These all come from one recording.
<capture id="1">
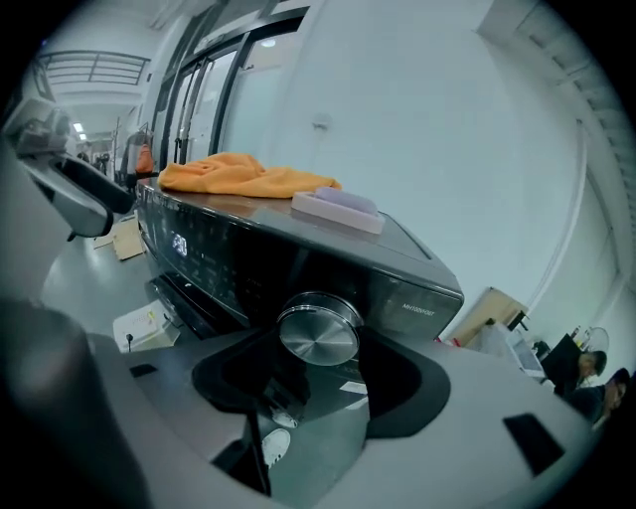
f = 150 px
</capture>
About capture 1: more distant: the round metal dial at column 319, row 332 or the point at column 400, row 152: the point at column 400, row 152
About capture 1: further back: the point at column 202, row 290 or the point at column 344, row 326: the point at column 202, row 290
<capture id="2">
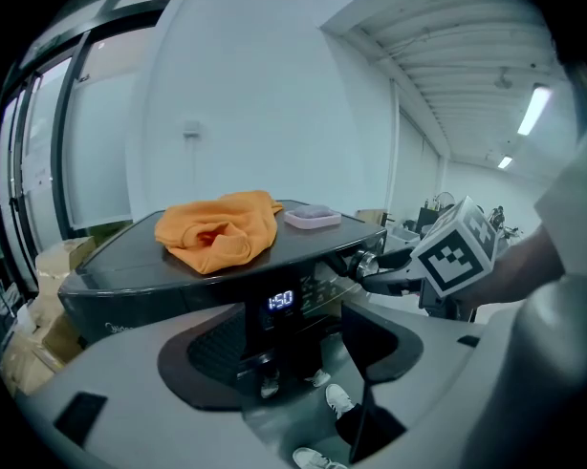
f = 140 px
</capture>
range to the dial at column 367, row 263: 244 mm
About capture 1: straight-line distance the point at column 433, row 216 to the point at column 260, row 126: 1524 mm
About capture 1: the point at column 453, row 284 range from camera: 95 mm
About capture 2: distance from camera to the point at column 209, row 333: 53 mm
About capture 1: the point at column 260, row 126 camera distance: 1075 mm
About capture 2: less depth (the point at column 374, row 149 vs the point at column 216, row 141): the point at column 216, row 141
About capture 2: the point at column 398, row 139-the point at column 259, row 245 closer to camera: the point at column 259, row 245
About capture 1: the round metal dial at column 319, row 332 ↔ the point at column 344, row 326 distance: 18 mm
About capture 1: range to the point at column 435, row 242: 707 mm
